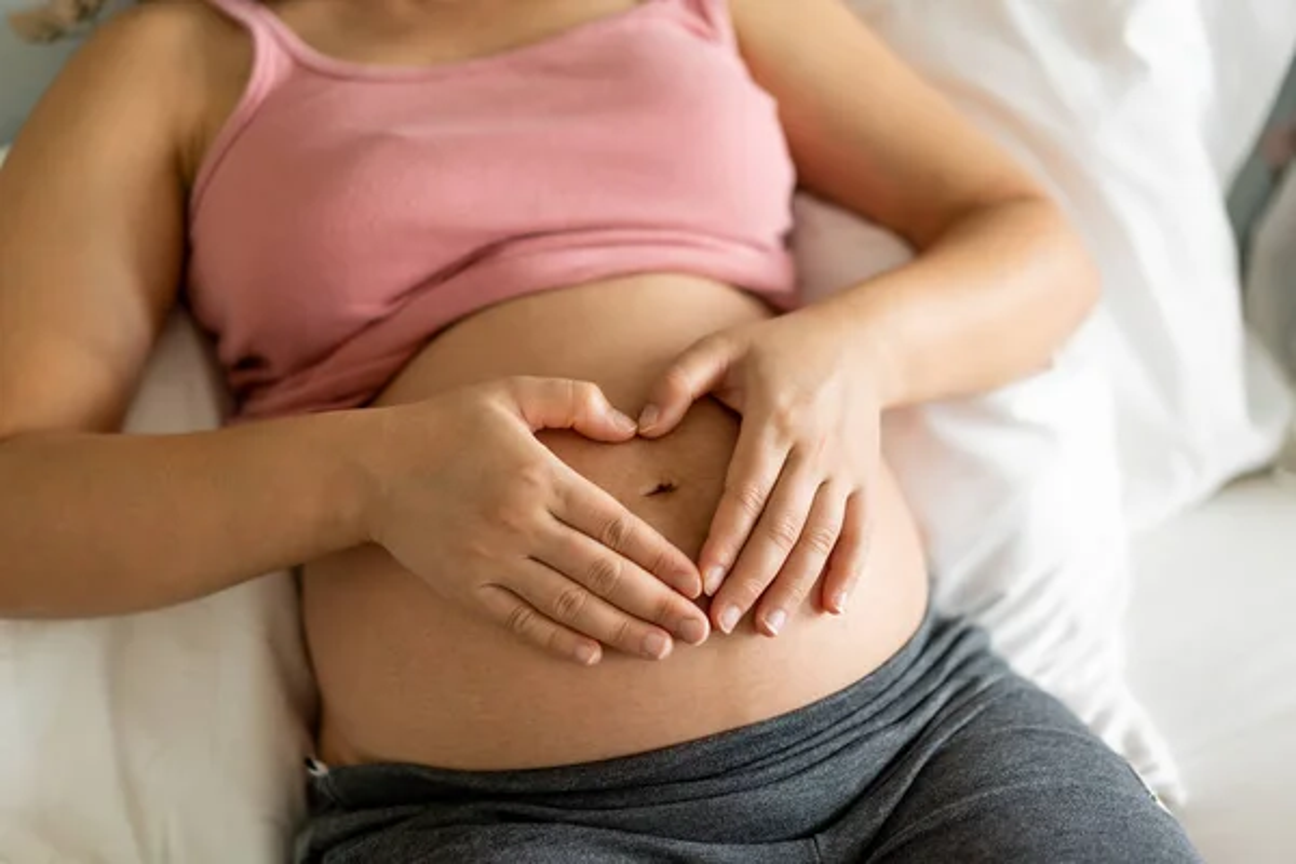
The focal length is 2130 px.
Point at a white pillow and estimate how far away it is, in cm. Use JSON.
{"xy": [1014, 508], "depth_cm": 113.4}
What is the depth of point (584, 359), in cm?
105.3
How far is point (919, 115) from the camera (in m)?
1.169
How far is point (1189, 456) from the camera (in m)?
1.328
